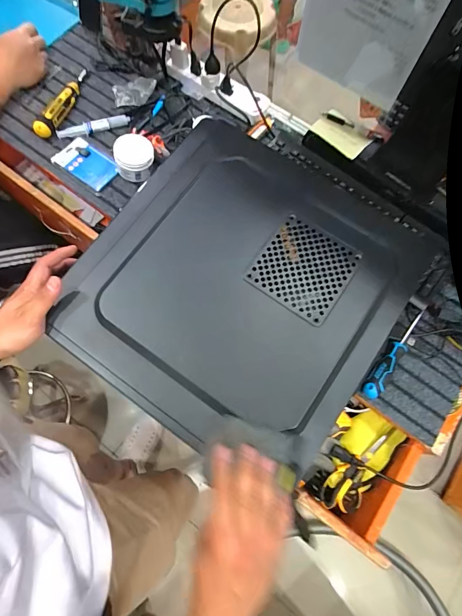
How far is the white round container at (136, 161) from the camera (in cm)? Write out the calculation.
Opposite edges: (133, 133), (133, 183)
Physical size parallel to the image plane ≈ 10.2 cm
Apparent size = 183 - 133 = 50 px
Focal length ≈ 340 px
Depth = focal length * physical size / apparent size = 340 * 10.2 / 50 = 69.4 cm
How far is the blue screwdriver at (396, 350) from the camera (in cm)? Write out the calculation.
Opposite edges: (420, 310), (366, 398)
Physical size parallel to the image plane ≈ 18.6 cm
Apparent size = sqrt((420 - 366)^2 + (398 - 310)^2) = 103 px
Depth = focal length * physical size / apparent size = 340 * 18.6 / 103 = 61.4 cm
